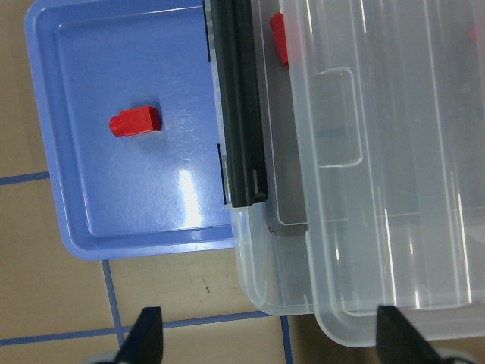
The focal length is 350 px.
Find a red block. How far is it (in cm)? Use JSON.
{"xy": [139, 120], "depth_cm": 43.4}
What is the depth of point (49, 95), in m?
0.449
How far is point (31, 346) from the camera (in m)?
0.518
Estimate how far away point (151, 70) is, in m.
0.453
